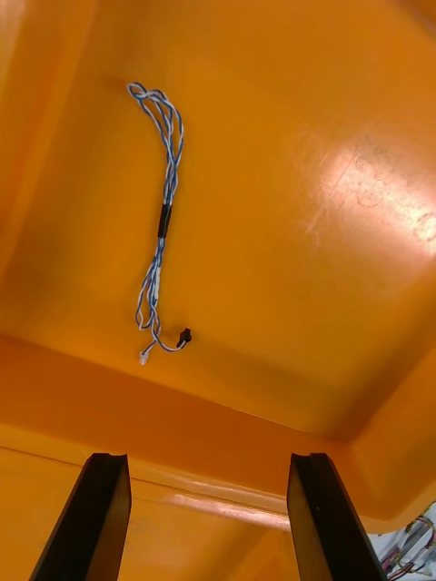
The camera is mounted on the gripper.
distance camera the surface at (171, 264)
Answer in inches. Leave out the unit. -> 8.8
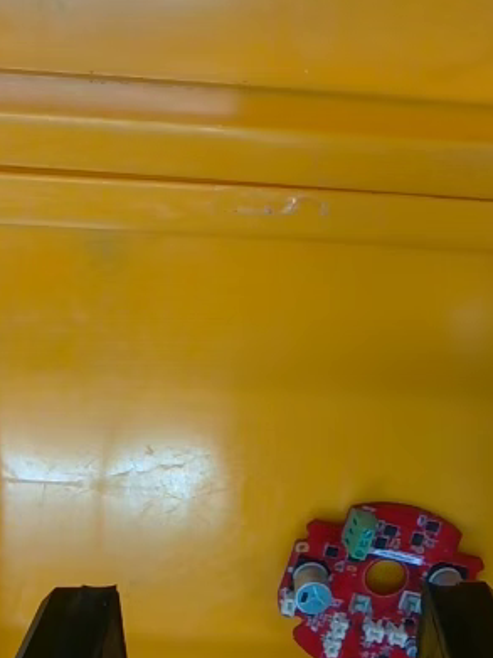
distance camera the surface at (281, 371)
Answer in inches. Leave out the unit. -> 10.8
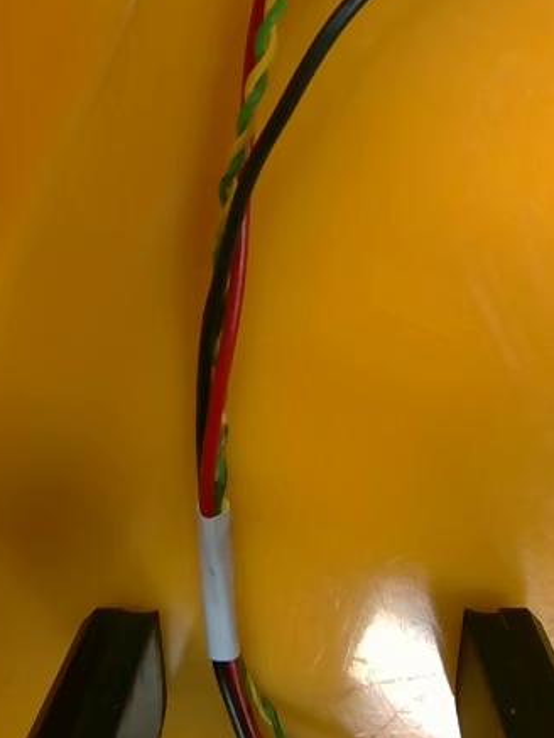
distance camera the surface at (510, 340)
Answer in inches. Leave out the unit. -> 3.4
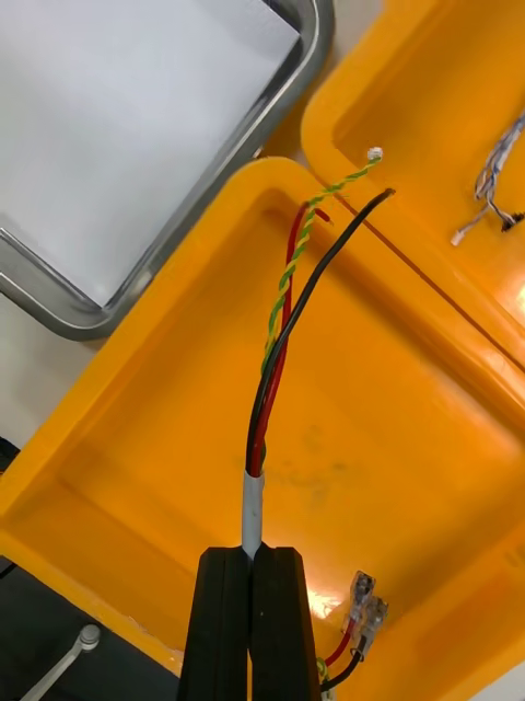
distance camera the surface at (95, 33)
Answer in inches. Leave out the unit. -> 10.2
